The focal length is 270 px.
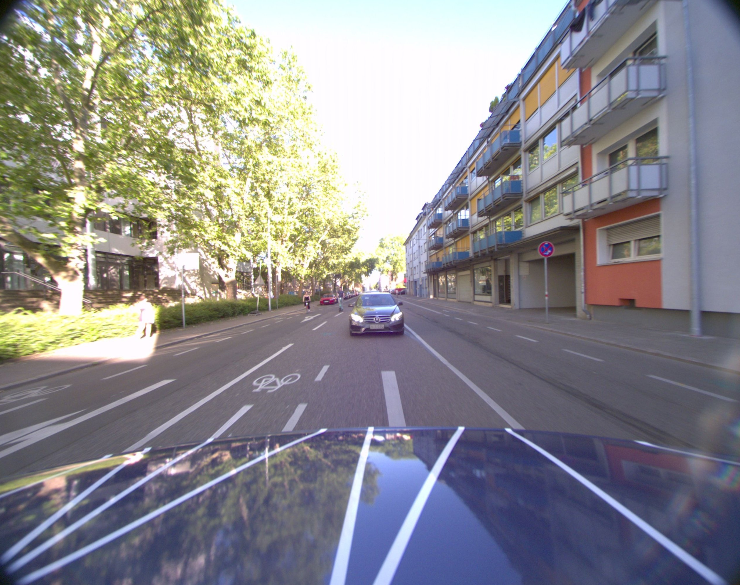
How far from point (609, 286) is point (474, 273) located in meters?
13.2

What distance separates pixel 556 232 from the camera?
10.7 metres

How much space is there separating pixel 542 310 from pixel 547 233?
4830 mm

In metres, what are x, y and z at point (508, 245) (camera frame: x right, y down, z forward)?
(7.65, -2.55, 14.66)

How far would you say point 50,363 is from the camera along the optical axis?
7.07 metres

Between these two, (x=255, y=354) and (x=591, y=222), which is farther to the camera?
(x=591, y=222)

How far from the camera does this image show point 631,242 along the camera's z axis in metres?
8.76

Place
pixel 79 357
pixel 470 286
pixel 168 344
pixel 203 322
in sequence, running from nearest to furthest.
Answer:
pixel 79 357, pixel 168 344, pixel 203 322, pixel 470 286

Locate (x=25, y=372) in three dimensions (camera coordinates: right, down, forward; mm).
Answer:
(-8043, 1872, 6296)

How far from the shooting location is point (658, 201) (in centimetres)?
742

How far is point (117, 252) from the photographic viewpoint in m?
23.1

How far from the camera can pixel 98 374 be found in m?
6.39

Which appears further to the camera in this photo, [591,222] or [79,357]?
[591,222]

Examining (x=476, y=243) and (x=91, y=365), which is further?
(x=476, y=243)

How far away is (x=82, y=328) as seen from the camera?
848 cm

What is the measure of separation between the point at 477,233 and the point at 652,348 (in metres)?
16.3

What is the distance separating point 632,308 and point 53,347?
697 inches

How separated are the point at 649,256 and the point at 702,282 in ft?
6.32

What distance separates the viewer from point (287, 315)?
2160 centimetres

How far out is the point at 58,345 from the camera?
25.2ft

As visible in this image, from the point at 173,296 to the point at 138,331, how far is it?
15.7 metres

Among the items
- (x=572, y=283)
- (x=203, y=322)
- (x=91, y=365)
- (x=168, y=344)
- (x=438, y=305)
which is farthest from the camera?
(x=438, y=305)

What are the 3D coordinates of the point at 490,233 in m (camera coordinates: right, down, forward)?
(8.66, -4.19, 19.16)
